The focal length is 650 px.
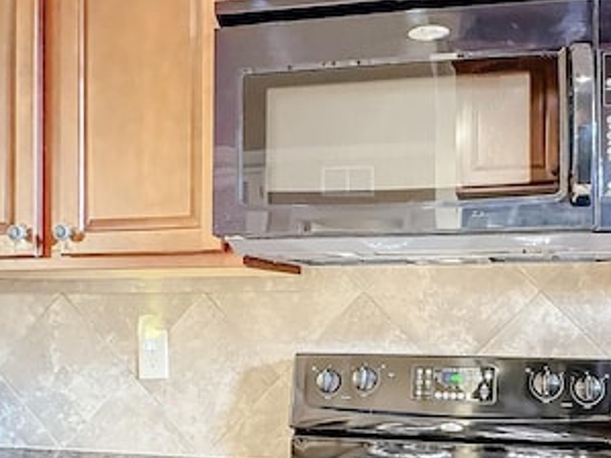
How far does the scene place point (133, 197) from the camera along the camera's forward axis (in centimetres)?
131

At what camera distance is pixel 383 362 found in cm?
135

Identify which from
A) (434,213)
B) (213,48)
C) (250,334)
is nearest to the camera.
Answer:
(434,213)

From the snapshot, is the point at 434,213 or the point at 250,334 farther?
the point at 250,334

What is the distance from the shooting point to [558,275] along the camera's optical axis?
4.27 ft

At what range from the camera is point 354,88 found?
1092mm

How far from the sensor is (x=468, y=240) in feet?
3.56

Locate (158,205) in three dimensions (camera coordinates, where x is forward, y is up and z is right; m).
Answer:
(1.28, 0.04, -0.26)

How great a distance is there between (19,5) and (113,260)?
0.53 metres

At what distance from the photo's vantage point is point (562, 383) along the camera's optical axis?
120cm

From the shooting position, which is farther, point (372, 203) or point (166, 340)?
point (166, 340)

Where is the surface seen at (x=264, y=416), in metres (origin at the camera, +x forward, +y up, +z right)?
(1.52, -0.44, -0.09)

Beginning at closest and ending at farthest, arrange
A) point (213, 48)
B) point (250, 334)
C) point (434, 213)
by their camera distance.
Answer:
point (434, 213) < point (213, 48) < point (250, 334)

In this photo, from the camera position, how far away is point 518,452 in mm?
1210

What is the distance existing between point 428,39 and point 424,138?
0.15 meters

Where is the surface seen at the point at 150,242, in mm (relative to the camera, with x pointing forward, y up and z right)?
(1277, -31, -273)

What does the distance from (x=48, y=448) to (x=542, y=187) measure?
1396 mm

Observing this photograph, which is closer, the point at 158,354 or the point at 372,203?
the point at 372,203

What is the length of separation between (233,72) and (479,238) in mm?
498

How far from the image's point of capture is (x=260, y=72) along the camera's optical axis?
45.5 inches

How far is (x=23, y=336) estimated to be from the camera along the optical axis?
5.82 ft

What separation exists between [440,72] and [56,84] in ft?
2.51

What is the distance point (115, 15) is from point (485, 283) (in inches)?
34.9
